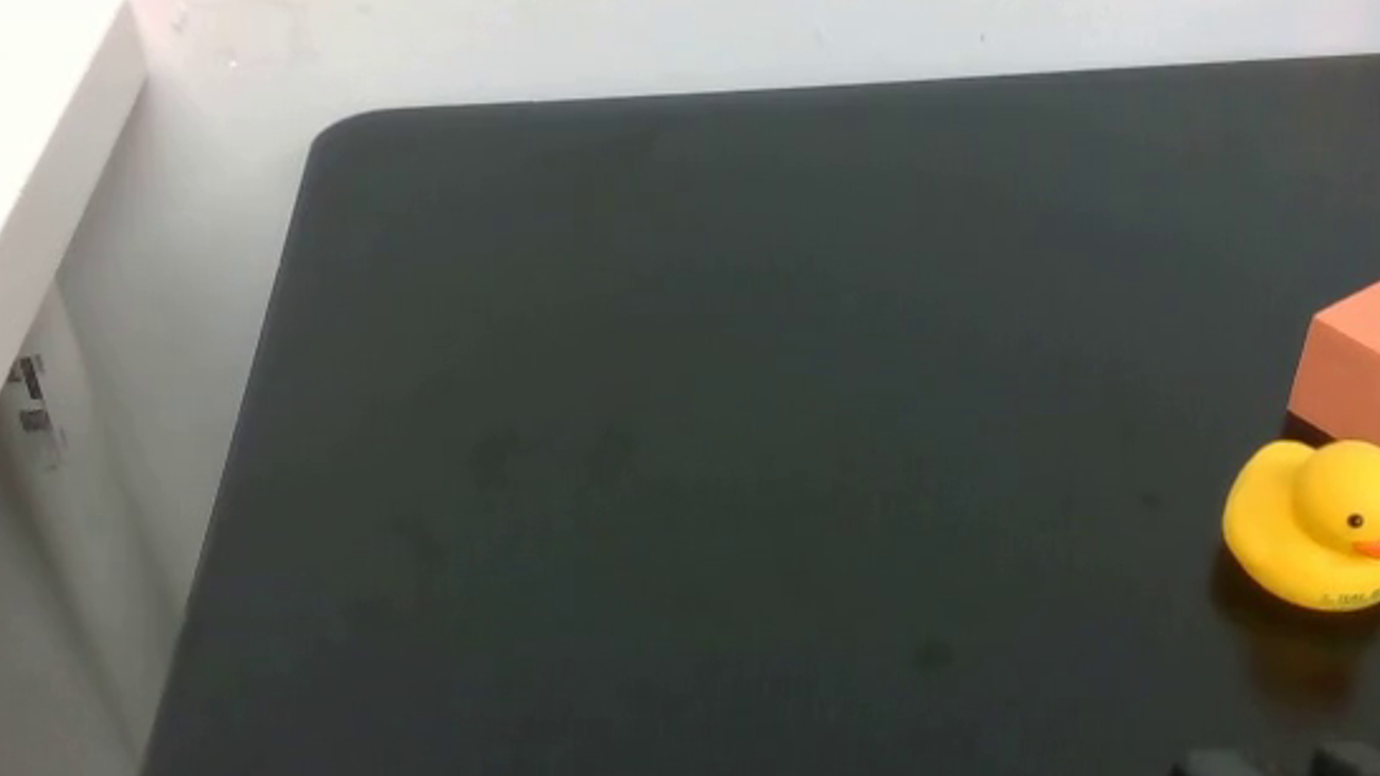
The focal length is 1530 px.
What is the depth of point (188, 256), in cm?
73.4
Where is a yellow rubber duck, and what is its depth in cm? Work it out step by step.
Position in the image: (1315, 519)
Opposite edges: (1319, 448), (1319, 607)
Size in the image = 607 - 448 = 159 px
True size ~ 4.4 cm
Distance from the camera = focal length * true size / size in the image = 1530 * 4.4 / 159 = 42.3 cm
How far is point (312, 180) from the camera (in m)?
0.644
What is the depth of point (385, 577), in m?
0.451
